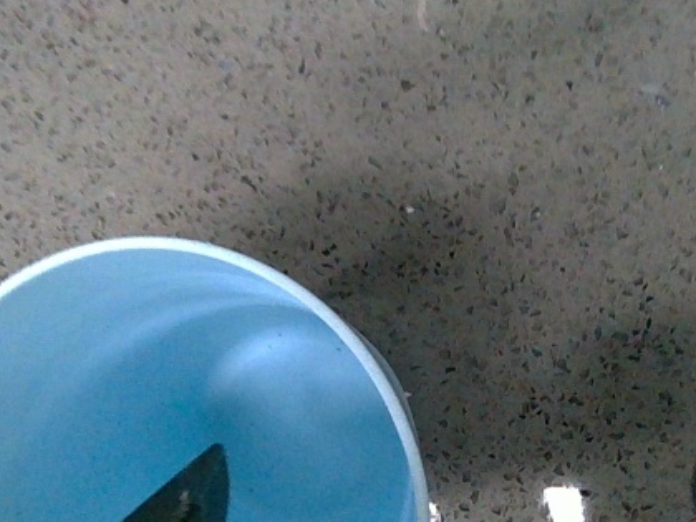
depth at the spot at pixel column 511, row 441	6.2 in
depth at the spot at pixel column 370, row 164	6.8 in
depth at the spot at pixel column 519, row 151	6.5 in
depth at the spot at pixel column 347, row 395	6.4 in
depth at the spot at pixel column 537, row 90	6.6 in
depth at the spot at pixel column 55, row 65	7.5 in
